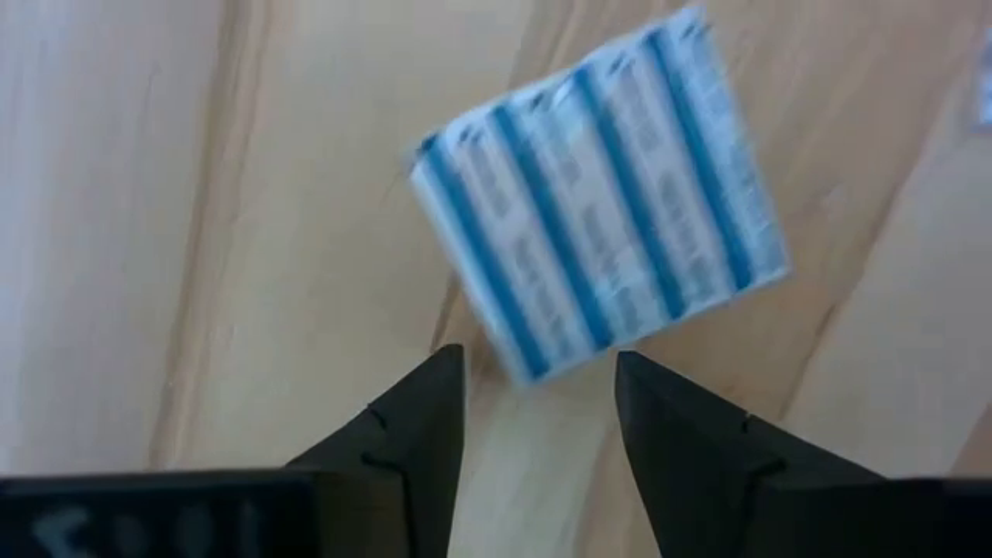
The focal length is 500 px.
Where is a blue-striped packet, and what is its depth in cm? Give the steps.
Location: (591, 191)
Edge pixels: (454, 264), (745, 137)
Span in the image = √((745 - 454)² + (264 - 137)²) = 318 px
Physical span ≈ 6.8 cm
Distance = focal length · physical span / span in the image = 500 · 6.8 / 318 = 10.7 cm
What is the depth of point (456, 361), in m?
0.099
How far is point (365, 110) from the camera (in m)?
0.102
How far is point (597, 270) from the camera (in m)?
0.111
